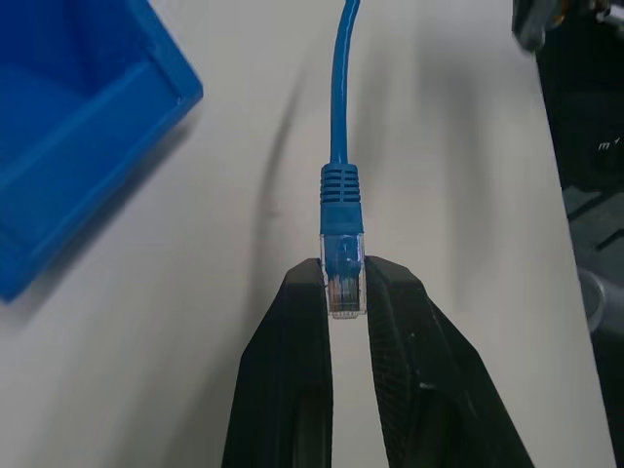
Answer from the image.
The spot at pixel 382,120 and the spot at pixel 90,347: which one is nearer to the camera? spot at pixel 90,347
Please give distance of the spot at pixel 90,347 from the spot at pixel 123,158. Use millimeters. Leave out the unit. 74
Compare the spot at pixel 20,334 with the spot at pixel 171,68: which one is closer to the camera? spot at pixel 20,334
